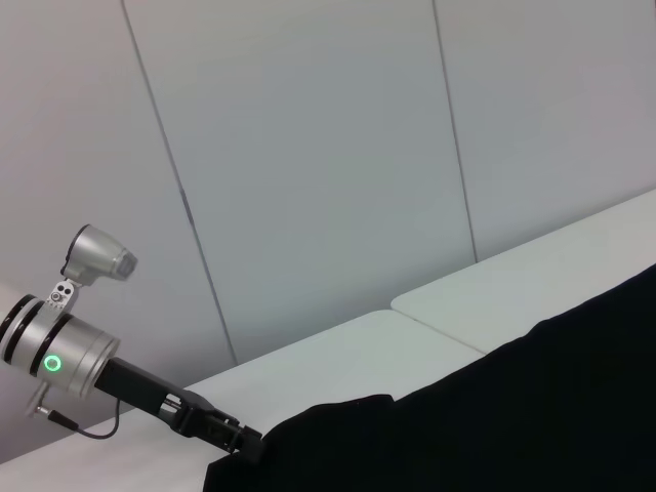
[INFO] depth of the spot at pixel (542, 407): 53.8 cm.
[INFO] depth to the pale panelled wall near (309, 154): 82.0 cm.
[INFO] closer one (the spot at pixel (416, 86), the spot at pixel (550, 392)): The spot at pixel (550, 392).
